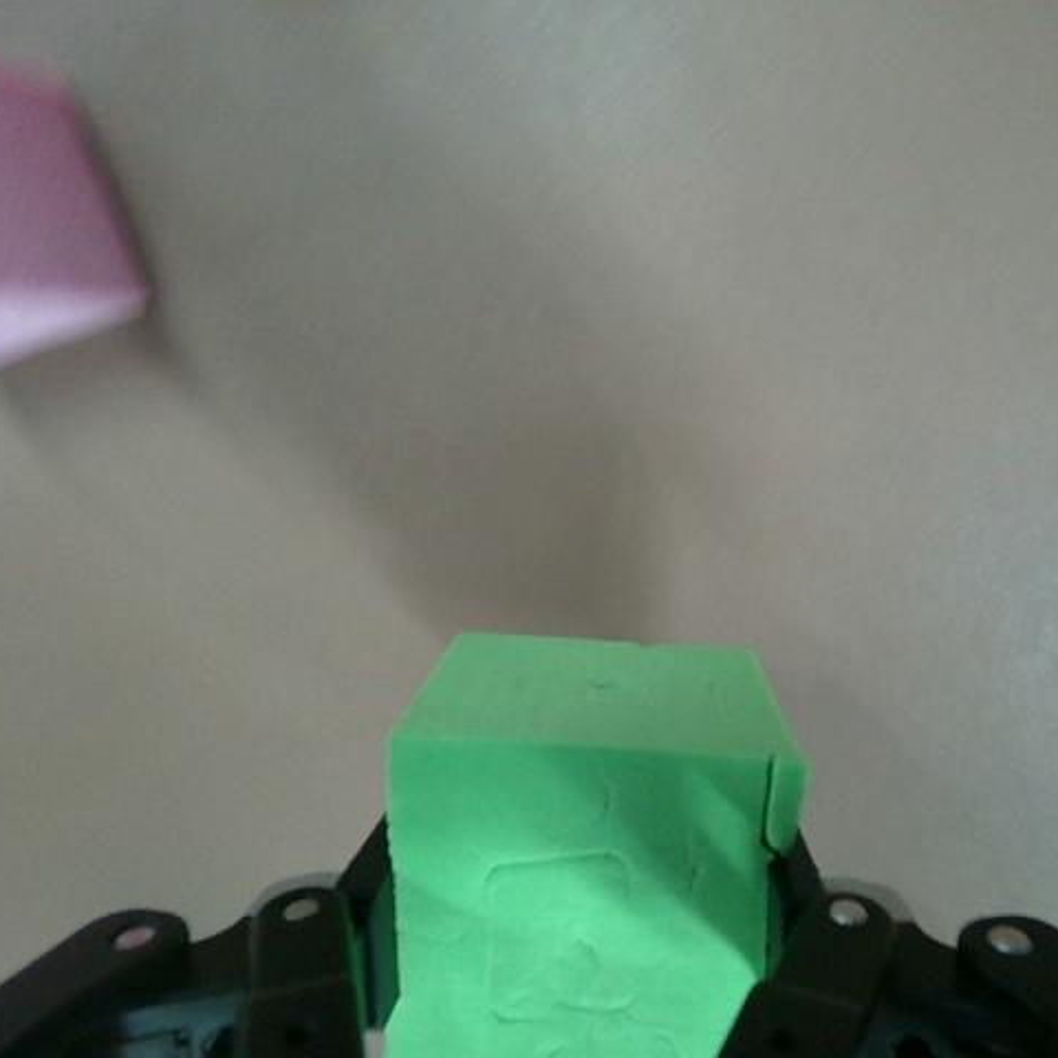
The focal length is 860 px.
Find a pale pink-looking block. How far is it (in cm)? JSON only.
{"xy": [23, 221], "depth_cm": 20.5}
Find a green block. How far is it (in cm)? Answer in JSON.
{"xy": [587, 849], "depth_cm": 12.2}
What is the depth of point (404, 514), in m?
0.248
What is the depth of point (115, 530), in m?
0.263
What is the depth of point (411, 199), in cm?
22.4
